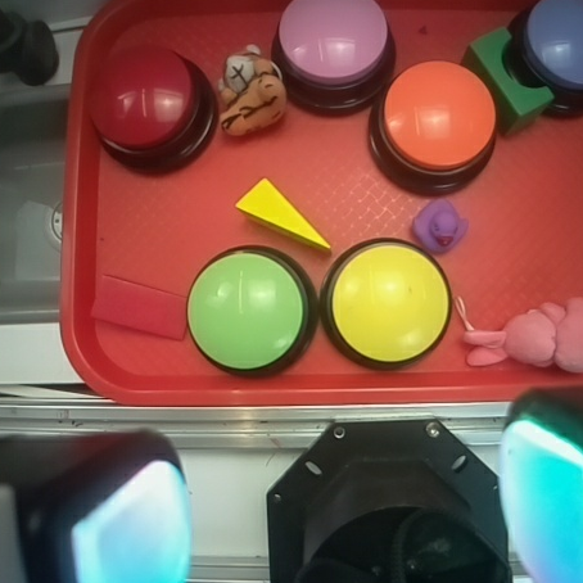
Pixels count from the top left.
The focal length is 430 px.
[INFO] 3D dist the yellow button @ (x=387, y=301) to the light purple button @ (x=334, y=34): 174 mm
[INFO] farther item, the red tray @ (x=577, y=198) vs the yellow button @ (x=387, y=301): The red tray
[INFO] the light purple button @ (x=334, y=34) depth value: 264 mm
